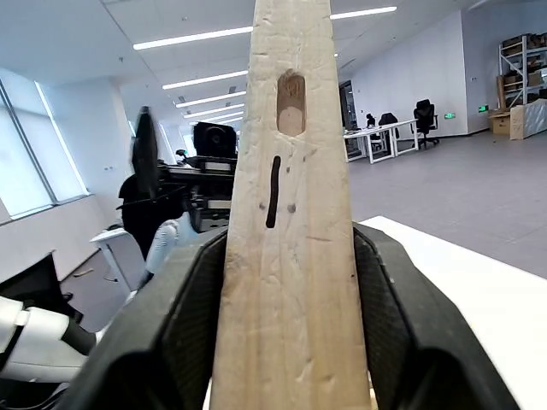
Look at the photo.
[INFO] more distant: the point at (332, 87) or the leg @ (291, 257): point at (332, 87)
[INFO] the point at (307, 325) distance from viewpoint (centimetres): 7.0
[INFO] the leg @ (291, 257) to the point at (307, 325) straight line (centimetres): 1.9
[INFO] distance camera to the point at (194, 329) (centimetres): 6.2
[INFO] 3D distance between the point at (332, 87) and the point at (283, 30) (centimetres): 3.6
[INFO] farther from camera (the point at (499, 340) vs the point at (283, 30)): point at (499, 340)
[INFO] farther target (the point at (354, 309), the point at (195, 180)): point at (195, 180)
